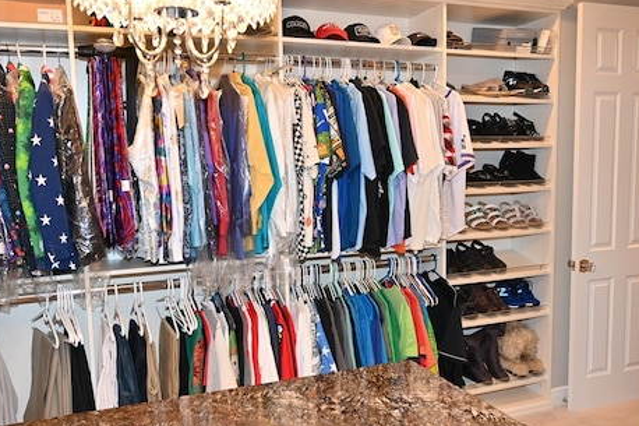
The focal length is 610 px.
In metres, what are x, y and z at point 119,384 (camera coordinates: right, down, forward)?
(-0.84, 0.72, 2.53)

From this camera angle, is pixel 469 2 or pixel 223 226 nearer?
pixel 223 226

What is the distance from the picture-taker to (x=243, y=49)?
294 centimetres

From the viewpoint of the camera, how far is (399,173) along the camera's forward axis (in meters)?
2.88

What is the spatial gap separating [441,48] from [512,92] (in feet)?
1.76

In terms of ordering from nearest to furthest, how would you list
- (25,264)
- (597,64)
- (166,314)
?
(25,264) < (166,314) < (597,64)

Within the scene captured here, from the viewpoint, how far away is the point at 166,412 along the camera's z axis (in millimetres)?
1382

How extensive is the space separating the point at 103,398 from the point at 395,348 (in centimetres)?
135

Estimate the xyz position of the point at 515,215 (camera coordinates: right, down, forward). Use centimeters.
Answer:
(114, 2, 353)

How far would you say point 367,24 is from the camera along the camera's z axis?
337 centimetres

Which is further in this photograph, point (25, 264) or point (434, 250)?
point (434, 250)

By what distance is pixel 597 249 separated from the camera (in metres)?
3.52

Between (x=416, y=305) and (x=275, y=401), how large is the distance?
1693 millimetres

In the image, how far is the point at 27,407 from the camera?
8.26ft

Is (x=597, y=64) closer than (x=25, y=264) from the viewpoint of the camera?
No

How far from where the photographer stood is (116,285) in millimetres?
2813

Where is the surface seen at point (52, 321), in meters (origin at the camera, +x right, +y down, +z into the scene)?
(-1.18, 0.48, 2.66)

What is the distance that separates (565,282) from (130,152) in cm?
266

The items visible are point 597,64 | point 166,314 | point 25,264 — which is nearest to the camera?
point 25,264

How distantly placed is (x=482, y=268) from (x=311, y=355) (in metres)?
1.21

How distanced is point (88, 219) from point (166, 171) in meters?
0.36

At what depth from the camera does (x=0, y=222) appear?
2.29 meters

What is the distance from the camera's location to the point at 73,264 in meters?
2.39
